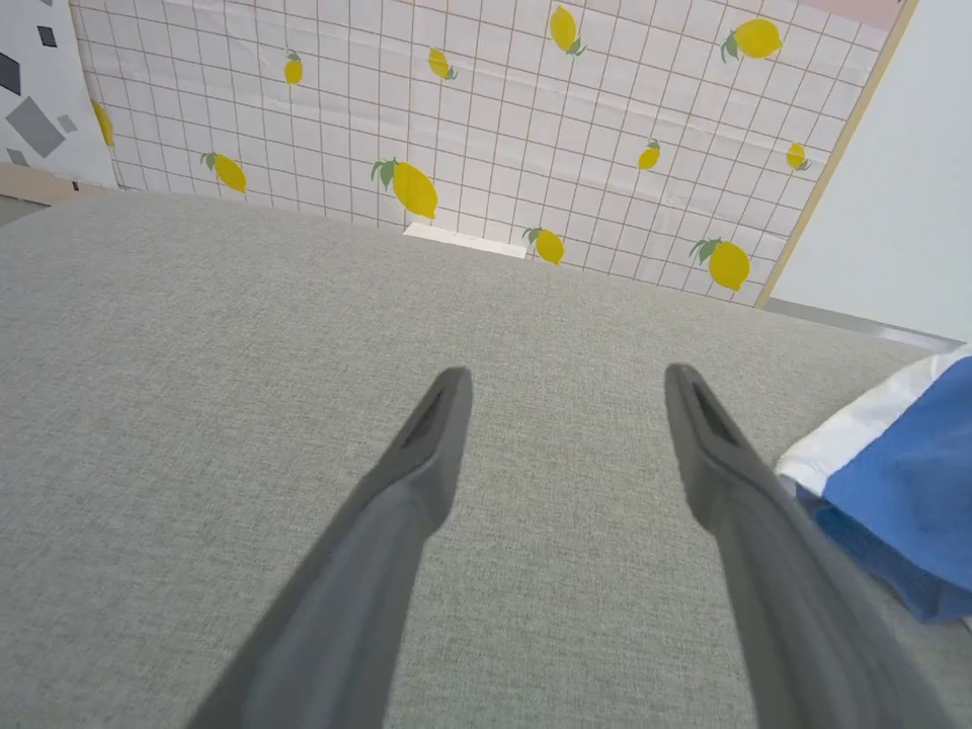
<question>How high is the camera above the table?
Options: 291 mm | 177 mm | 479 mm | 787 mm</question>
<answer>177 mm</answer>
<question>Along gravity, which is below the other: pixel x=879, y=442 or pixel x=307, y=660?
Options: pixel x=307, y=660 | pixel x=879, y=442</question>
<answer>pixel x=879, y=442</answer>
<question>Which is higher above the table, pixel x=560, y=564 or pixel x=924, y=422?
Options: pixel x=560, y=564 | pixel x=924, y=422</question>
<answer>pixel x=924, y=422</answer>
